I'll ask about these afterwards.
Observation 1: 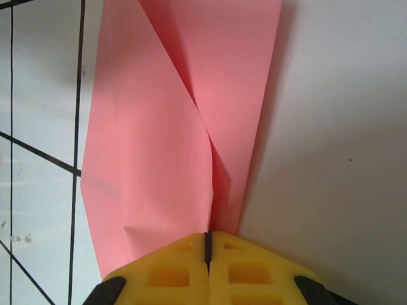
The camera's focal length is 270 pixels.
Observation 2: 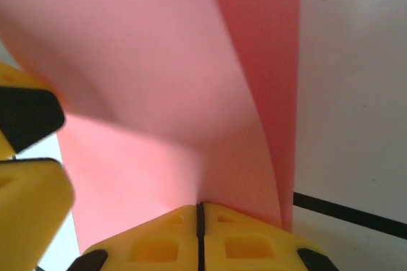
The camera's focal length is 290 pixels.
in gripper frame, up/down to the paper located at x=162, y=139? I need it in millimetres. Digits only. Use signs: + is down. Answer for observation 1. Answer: -29
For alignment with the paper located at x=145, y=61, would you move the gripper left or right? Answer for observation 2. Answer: left
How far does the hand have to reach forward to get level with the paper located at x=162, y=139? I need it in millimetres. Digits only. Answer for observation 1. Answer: 27
